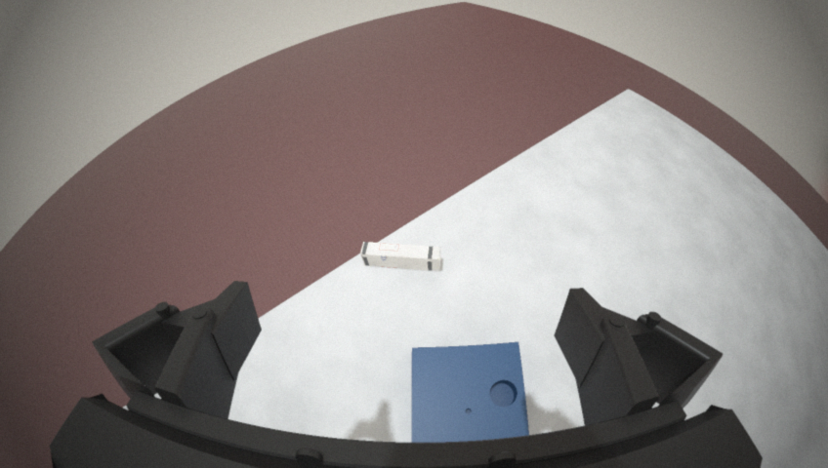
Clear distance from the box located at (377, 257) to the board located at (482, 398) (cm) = 8
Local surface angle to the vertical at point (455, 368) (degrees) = 90
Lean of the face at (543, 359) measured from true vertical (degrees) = 90
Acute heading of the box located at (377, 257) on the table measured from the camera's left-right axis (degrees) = 7
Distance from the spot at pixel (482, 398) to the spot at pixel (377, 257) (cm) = 16
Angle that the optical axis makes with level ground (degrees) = 52
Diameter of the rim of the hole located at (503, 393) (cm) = 2
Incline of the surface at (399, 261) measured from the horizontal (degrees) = 89
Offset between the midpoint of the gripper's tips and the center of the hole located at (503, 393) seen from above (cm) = 6
